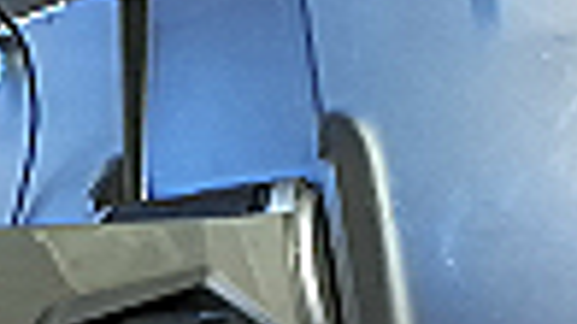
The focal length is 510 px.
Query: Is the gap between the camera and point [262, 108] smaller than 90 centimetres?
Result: yes
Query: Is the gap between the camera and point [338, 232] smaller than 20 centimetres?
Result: no
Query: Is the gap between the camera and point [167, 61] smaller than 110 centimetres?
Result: yes
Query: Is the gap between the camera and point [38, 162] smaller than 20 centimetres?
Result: no
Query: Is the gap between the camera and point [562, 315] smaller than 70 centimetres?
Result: yes
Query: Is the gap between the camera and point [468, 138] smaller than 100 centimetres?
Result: yes
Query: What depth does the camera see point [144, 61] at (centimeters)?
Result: 52.7 centimetres
